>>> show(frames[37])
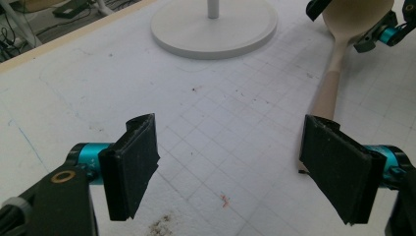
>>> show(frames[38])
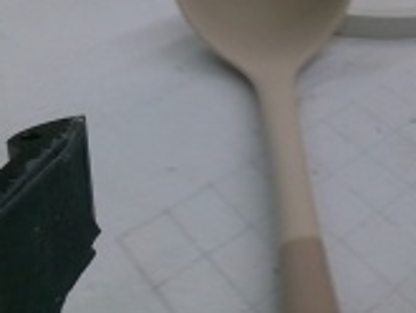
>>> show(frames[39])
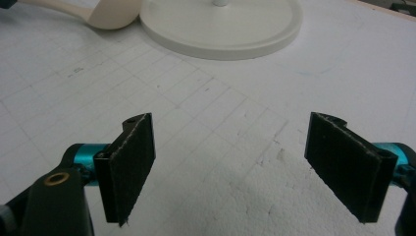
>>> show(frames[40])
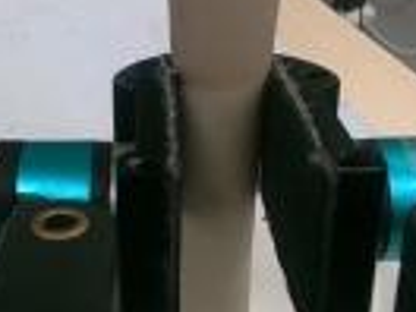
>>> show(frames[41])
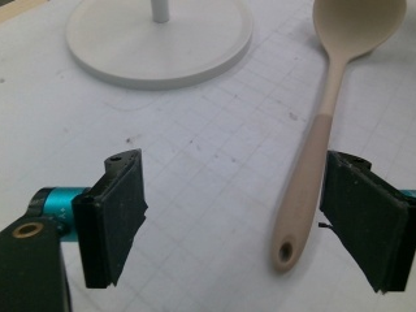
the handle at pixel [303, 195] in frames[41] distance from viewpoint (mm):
197
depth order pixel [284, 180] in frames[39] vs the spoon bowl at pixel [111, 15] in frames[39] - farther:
spoon bowl at pixel [111, 15] in frames[39]
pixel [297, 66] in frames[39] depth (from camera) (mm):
214
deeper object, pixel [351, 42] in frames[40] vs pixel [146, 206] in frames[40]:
pixel [351, 42] in frames[40]
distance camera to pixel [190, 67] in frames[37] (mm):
294
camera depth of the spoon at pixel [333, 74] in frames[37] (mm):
257
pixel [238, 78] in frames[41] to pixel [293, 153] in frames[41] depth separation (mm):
49
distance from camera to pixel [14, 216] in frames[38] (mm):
73
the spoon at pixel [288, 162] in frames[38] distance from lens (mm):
207
